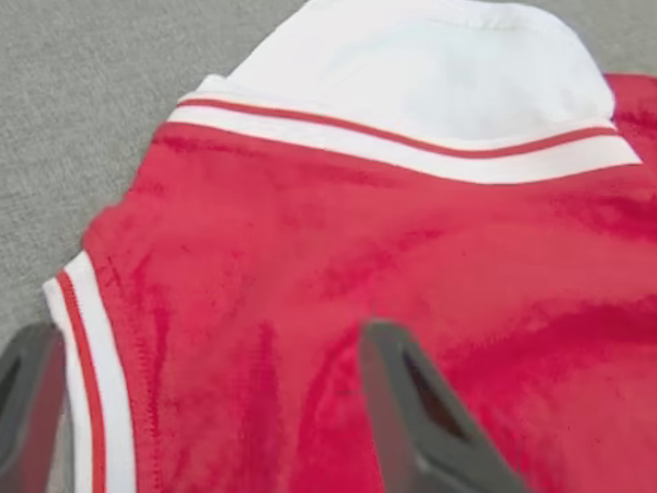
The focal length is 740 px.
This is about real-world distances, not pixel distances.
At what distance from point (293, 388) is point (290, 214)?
0.203ft

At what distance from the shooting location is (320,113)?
0.817ft

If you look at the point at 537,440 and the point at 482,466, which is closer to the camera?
the point at 482,466

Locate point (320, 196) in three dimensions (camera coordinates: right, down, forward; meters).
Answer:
(-0.003, -0.015, 0.229)

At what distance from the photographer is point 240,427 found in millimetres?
178

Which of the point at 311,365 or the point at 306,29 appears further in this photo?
the point at 306,29

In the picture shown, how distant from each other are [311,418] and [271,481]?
0.061 feet

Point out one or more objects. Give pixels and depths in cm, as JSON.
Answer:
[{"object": "white striped hem", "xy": [85, 437], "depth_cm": 17.3}]

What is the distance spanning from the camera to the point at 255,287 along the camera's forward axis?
20.2cm

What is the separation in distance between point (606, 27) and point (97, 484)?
0.295m

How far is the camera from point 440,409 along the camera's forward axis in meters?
0.089

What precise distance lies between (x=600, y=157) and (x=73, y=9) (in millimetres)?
199

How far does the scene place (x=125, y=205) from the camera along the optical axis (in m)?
0.214

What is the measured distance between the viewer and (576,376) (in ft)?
0.676

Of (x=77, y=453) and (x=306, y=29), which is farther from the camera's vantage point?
(x=306, y=29)

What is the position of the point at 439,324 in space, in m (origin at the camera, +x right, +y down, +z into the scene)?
(0.029, 0.021, 0.200)

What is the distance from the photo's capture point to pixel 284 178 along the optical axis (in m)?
0.231

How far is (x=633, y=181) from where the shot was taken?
0.819 ft
